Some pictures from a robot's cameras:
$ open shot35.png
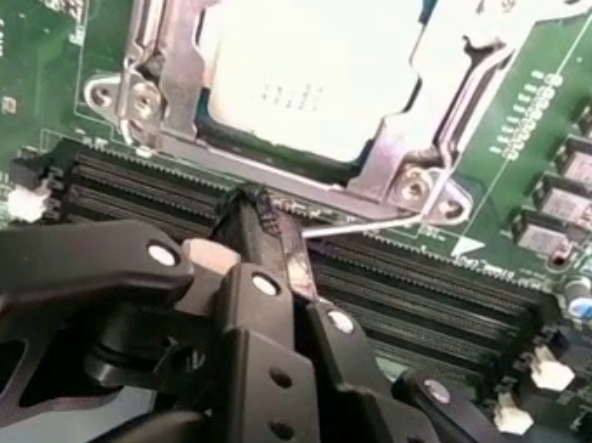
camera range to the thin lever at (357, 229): 19.1 centimeters
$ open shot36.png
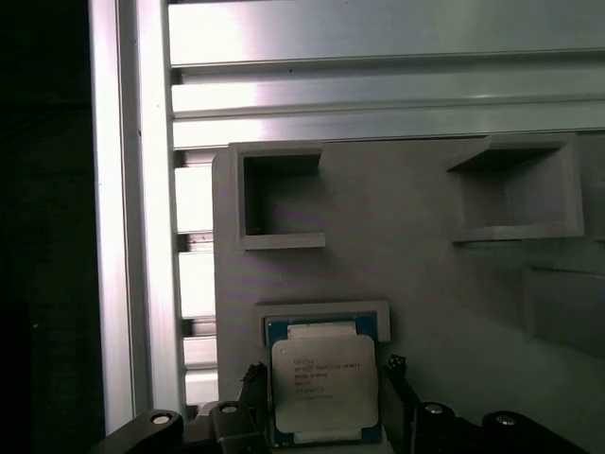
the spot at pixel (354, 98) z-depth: 18.1 centimeters
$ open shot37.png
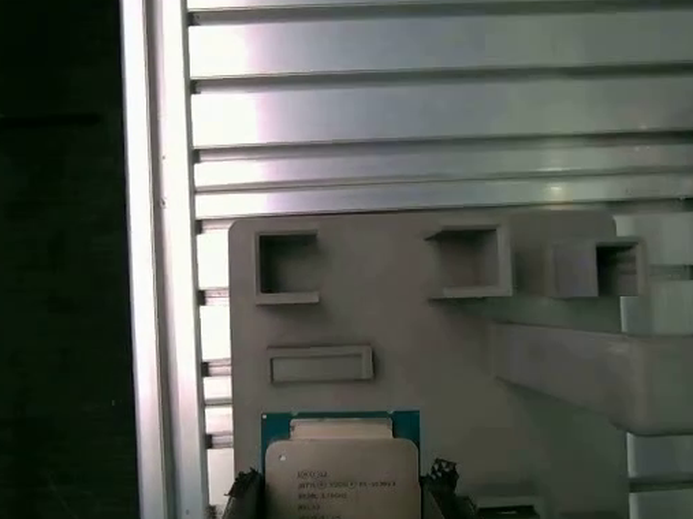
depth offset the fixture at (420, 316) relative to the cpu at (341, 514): 15.6 centimeters
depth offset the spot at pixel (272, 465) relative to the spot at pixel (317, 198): -16.1 centimeters
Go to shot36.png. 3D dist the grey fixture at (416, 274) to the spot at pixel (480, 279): 3.0 centimeters
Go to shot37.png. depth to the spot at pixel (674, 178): 32.9 centimeters
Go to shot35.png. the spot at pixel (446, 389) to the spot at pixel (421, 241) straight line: 6.9 centimeters
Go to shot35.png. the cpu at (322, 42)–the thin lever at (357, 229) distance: 5.4 centimeters
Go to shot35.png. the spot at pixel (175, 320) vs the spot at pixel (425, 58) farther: the spot at pixel (425, 58)
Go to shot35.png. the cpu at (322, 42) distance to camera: 15.8 centimeters
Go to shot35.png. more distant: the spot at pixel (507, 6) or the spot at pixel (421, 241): the spot at pixel (421, 241)
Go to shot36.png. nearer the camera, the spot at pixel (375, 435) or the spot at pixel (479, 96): the spot at pixel (375, 435)
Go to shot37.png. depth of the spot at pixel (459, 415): 30.0 centimeters
